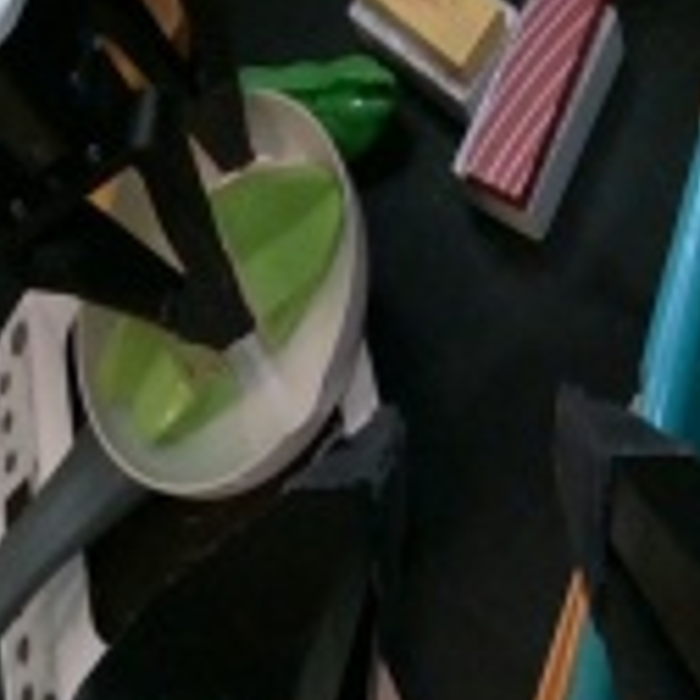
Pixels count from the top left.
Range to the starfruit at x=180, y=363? I'd say 316 millimetres.
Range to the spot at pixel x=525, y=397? I'd say 322 millimetres.
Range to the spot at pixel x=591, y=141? I'd say 336 millimetres.
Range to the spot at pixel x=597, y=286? I'd say 320 millimetres.
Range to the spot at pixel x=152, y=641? I'd say 83 millimetres.
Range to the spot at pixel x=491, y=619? I'd say 306 millimetres.
